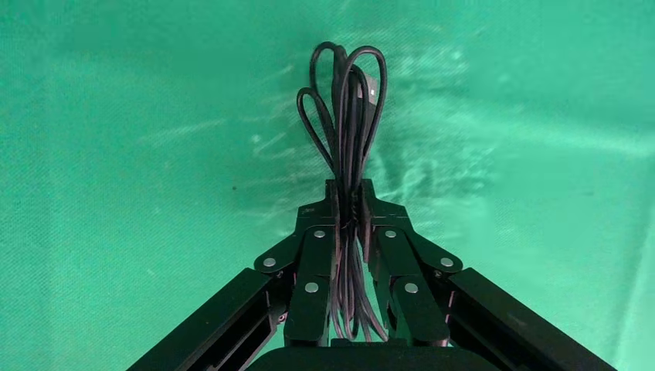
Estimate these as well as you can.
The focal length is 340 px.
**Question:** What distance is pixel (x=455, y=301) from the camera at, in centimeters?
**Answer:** It's about 9.2 centimeters away.

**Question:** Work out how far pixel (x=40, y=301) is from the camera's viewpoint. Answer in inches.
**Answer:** Maybe 6.6 inches.

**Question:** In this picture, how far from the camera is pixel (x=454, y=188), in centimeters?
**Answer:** It's about 18.2 centimeters away.

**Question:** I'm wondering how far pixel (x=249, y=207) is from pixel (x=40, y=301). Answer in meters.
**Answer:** Best guess: 0.113 meters.

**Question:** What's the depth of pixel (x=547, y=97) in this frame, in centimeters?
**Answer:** Estimated at 18.1 centimeters.

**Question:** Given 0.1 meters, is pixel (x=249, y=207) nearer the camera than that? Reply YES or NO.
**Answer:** NO

